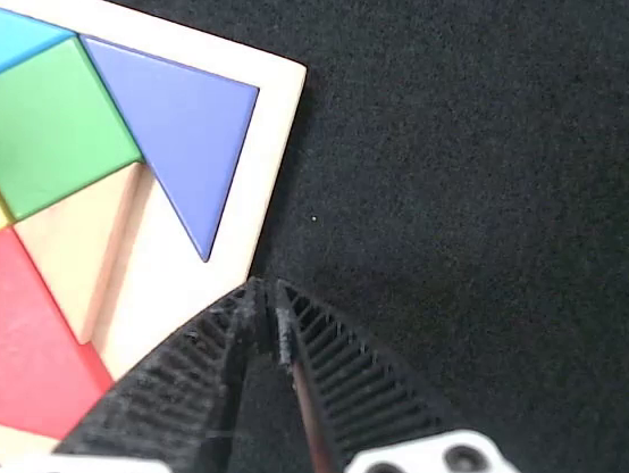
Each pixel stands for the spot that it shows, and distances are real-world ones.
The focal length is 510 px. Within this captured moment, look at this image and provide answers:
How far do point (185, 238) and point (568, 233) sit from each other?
0.110 metres

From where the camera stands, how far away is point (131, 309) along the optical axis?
139 mm

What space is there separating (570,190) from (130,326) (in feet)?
0.429

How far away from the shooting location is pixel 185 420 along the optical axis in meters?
0.087

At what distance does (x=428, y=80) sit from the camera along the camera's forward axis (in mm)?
149

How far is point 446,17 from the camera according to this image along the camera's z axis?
0.149 meters

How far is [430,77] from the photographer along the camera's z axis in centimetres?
14.9

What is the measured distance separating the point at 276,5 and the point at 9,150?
0.082 m

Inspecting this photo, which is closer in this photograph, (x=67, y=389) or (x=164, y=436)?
(x=164, y=436)

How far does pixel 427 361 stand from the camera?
14.8 centimetres

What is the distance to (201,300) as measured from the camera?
5.53 inches

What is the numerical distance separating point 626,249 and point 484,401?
0.061 metres

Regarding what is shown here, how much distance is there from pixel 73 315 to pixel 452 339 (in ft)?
0.342

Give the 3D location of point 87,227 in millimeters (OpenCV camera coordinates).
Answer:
(-60, -2, 136)

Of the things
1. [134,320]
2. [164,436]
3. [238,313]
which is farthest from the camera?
[134,320]

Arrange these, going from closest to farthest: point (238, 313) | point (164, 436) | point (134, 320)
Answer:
point (164, 436), point (238, 313), point (134, 320)

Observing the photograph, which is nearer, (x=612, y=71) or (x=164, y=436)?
(x=164, y=436)

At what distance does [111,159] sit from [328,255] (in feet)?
0.209

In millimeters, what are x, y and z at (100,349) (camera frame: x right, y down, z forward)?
(-57, 30, 139)

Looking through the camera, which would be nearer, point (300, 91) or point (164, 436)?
point (164, 436)

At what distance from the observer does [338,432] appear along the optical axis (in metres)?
0.087

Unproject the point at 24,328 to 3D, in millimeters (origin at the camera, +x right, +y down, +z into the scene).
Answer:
(-76, 24, 135)

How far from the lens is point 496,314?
150 mm
